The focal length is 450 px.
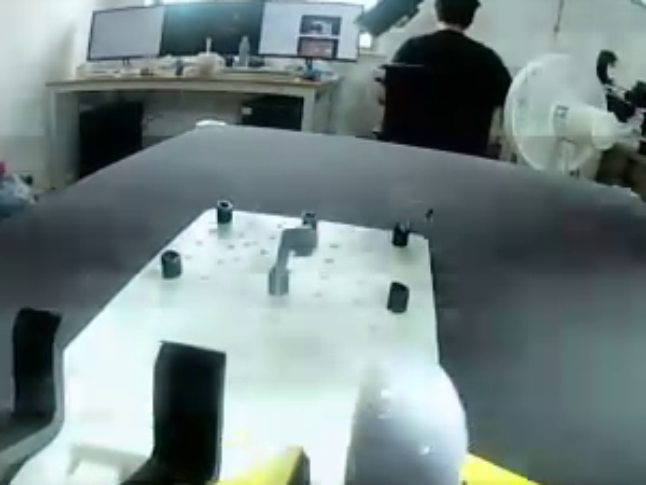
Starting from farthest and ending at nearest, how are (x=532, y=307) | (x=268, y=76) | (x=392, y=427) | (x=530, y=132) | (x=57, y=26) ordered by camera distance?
(x=57, y=26)
(x=268, y=76)
(x=530, y=132)
(x=532, y=307)
(x=392, y=427)

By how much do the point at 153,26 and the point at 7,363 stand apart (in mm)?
2813

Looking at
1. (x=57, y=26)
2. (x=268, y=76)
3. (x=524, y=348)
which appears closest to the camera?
(x=524, y=348)

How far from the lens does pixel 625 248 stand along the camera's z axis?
0.350 metres

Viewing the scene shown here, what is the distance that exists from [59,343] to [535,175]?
0.594 metres

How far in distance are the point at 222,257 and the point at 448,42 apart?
5.894 ft

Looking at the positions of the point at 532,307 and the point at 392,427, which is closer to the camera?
the point at 392,427

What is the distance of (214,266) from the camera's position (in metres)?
0.249

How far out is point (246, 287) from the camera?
22.9 centimetres

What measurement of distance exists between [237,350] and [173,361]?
6.5cm

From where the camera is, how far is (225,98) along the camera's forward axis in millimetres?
2835

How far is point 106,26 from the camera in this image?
2.459 m

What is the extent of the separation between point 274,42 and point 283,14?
174mm

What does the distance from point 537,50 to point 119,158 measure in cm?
283.5

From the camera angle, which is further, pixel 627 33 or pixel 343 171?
pixel 627 33

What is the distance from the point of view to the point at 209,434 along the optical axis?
0.382 ft

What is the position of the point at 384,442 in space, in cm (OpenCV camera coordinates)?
(1.1, 3.6, 7.6)

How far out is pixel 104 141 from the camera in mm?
2883

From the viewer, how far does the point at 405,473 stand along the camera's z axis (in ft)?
0.241

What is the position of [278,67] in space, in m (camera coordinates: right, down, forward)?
(-0.266, -0.988, 2.435)

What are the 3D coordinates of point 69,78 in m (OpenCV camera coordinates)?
(-1.623, -1.058, 2.430)

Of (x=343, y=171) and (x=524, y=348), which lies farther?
(x=343, y=171)

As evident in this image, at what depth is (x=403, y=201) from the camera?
396 millimetres
